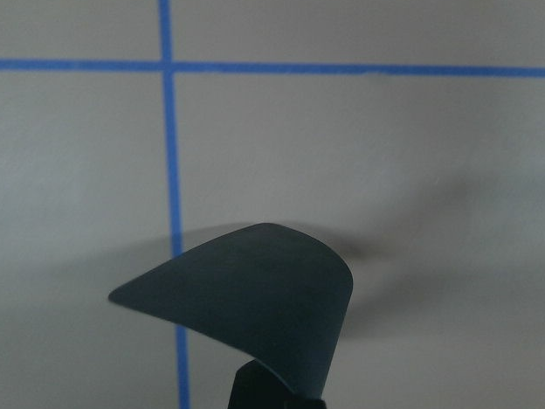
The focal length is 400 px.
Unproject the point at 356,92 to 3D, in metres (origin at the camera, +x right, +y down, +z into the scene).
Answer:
(0.077, -0.102, 0.366)

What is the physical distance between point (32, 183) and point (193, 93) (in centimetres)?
15.9

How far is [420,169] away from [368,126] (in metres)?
0.065

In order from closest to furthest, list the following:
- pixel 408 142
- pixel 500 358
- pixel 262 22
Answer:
pixel 262 22, pixel 408 142, pixel 500 358

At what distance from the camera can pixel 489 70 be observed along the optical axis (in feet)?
1.233

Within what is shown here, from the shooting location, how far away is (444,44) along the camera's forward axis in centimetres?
36.8

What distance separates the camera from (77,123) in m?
0.344

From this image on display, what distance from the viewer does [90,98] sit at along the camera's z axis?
1.126 feet

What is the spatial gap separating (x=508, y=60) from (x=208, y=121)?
0.285 m

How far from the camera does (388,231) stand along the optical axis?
38.3 centimetres

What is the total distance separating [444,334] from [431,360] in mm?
30

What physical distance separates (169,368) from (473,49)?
41.0 centimetres

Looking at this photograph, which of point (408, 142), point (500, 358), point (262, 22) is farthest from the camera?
point (500, 358)

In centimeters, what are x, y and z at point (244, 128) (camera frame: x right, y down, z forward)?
(-2.5, -6.7, 35.9)

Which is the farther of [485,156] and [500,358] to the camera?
[500,358]

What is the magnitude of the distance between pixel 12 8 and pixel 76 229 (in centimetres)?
19.1

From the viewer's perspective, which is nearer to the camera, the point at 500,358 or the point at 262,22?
the point at 262,22

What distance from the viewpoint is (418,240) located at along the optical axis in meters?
0.387

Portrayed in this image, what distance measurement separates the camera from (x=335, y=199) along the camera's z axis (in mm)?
374

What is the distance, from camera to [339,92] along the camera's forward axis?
0.364 m

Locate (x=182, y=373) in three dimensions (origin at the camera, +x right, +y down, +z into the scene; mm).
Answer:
(-84, 159, 380)

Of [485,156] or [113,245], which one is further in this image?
[485,156]

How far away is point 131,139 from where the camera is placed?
1.147ft
